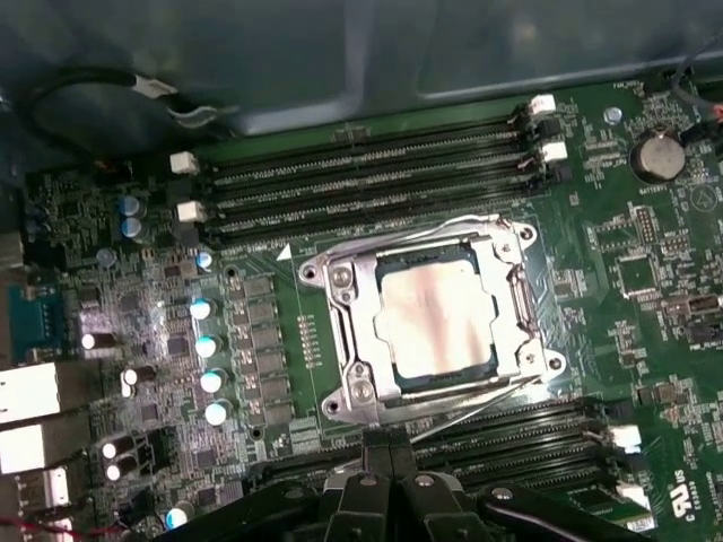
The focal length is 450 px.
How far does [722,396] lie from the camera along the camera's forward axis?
189 millimetres

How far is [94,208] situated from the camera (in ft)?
0.615

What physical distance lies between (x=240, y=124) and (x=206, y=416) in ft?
0.392

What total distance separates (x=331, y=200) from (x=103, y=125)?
89mm

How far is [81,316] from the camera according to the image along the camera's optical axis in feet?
0.596

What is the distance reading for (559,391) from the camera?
0.186 meters

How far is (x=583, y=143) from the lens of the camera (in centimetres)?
19.9

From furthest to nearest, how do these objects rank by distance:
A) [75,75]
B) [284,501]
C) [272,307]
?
[272,307] > [75,75] > [284,501]

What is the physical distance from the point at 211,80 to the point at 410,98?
0.081 metres

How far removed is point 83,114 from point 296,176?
79 millimetres

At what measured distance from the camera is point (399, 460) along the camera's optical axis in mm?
130

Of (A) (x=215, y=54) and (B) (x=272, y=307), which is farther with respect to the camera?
(B) (x=272, y=307)

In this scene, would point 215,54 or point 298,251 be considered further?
point 298,251

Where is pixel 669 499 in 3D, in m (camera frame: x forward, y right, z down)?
(0.183, 0.128, 0.093)

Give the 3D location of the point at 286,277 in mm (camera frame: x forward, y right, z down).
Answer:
(187, -30, 1)

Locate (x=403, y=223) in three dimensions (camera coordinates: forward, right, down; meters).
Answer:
(0.191, 0.019, -0.022)

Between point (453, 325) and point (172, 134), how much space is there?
13.8 cm

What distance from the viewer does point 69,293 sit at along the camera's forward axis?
7.19 inches

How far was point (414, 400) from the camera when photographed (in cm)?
18.2

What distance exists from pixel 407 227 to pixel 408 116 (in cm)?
5.0

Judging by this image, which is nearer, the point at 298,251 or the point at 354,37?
the point at 354,37

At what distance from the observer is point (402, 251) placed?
0.185 m

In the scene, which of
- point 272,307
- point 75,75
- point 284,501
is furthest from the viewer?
point 272,307
